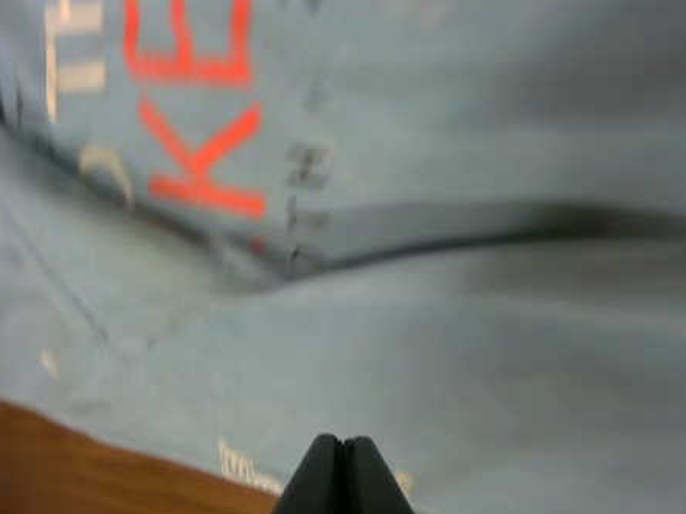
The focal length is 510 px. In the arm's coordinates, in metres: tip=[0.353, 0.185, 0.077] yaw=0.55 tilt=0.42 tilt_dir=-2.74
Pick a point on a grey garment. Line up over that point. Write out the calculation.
Grey garment: pixel (588, 381)
Where the gripper would land: (445, 299)
Offset right in the image ~ 0.046 m
Offset up in the image ~ -0.019 m
Image right, in the arm's axes = (cos(yaw), sin(yaw)) = (cos(0.55), sin(0.55)) = (0.853, 0.523)
Image up, in the arm's axes = (-sin(yaw), cos(yaw)) = (-0.523, 0.853)
Move = offset right * image right + offset up * image up = 0.046 * (0.853, 0.523) + (-0.019) * (-0.523, 0.853) = (0.049, 0.008) m
New position = tip + move = (0.353, 0.185) + (0.049, 0.008) = (0.402, 0.193) m
Distance to move = sqrt(0.049**2 + 0.008**2) = 0.050 m
Lined up to begin with (within 0.02 m)? 0.050 >= 0.02, so no
